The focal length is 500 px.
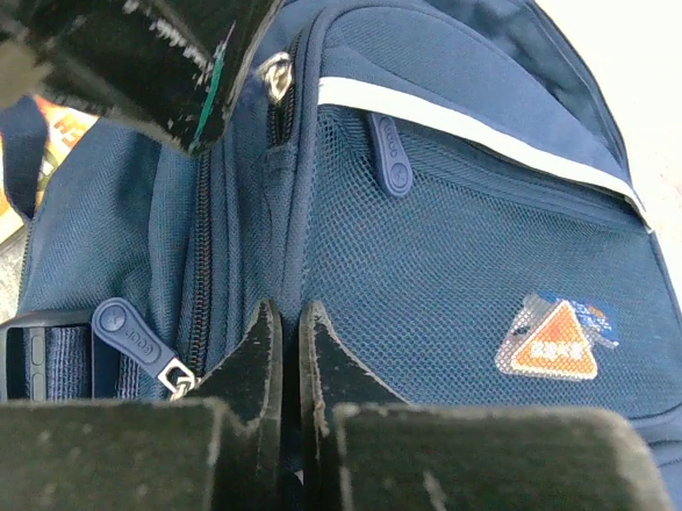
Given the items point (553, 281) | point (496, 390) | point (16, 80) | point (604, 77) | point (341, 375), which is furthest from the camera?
point (604, 77)

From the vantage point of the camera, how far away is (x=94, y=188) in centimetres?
16.2

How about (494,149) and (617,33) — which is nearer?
(494,149)

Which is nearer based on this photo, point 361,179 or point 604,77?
point 361,179

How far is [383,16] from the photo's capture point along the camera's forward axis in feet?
0.575

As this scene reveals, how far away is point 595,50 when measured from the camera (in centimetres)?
44.9

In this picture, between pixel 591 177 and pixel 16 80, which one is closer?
pixel 16 80

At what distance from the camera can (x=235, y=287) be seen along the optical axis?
14.3cm

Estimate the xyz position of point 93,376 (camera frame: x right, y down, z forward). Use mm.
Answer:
(-78, 38, 152)

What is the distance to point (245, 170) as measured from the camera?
0.497ft

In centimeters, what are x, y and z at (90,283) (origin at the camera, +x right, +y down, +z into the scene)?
(-8.0, 0.9, 15.3)

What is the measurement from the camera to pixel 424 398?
16.4cm

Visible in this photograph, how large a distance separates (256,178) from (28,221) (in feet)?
0.395

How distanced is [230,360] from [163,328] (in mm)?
61

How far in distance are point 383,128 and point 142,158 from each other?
0.273ft

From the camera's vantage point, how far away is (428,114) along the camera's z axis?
6.76 inches

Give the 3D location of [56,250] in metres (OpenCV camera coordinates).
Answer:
(-0.093, -0.002, 0.156)

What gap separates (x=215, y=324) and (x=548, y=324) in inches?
5.12

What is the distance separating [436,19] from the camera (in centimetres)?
18.8

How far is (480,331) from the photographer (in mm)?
182

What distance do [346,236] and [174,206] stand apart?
0.182 ft

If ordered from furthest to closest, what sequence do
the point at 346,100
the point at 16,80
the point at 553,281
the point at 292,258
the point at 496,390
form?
the point at 553,281, the point at 496,390, the point at 346,100, the point at 292,258, the point at 16,80

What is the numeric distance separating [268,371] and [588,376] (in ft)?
0.531
